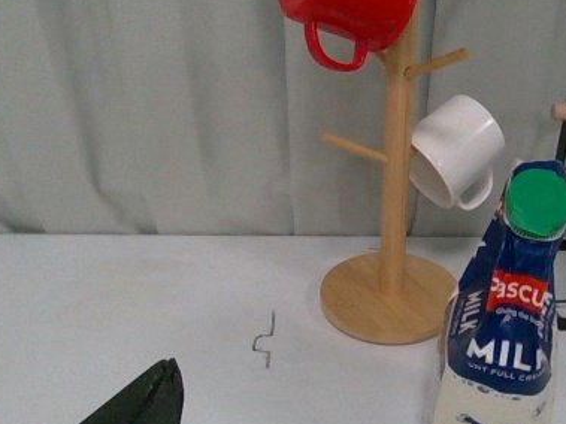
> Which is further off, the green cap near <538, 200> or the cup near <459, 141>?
My answer is the cup.
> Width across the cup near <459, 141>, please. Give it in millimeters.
Best guess: 85 mm.
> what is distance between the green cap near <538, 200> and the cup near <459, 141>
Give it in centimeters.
The distance is about 20.5 cm.
